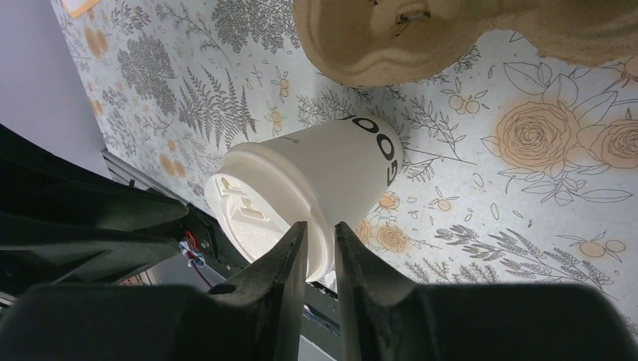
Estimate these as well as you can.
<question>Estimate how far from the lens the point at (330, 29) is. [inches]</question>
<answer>7.6in</answer>
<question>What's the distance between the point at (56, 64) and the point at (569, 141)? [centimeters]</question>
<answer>77.9cm</answer>
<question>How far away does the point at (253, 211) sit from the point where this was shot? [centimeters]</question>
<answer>17.8cm</answer>
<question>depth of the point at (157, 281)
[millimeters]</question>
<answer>839mm</answer>
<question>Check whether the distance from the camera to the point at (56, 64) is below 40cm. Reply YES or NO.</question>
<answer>NO</answer>
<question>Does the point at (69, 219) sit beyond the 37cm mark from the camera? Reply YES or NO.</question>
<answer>NO</answer>
